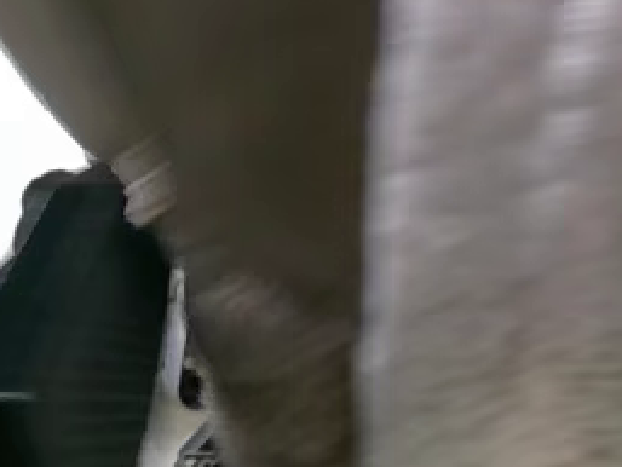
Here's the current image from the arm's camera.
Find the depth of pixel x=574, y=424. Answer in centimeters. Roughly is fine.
8
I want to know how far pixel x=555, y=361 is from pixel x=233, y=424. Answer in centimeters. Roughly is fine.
3
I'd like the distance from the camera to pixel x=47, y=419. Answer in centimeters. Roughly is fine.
7
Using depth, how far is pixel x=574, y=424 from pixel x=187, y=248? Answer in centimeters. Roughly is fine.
3
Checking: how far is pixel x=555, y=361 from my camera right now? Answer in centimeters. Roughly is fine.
7
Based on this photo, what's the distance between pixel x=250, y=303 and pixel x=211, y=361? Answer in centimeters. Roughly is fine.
1
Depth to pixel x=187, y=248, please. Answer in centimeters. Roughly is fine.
8
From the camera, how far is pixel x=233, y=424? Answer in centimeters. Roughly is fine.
9
